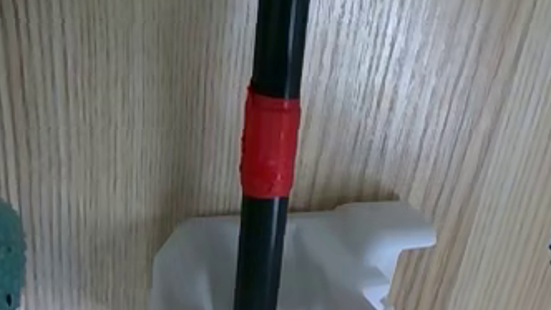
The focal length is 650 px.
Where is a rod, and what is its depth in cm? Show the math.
Pixel: (263, 133)
Edge pixels: (243, 155), (293, 160)
Apparent size = √((293 − 243)² + (160 − 155)²) = 50 px
True size ≈ 1.2 cm
Distance from the camera = focal length × true size ÷ apparent size = 650 × 1.2 ÷ 50 = 15.6 cm
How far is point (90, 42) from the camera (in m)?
0.154
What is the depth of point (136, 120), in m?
0.168
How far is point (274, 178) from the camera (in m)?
0.155
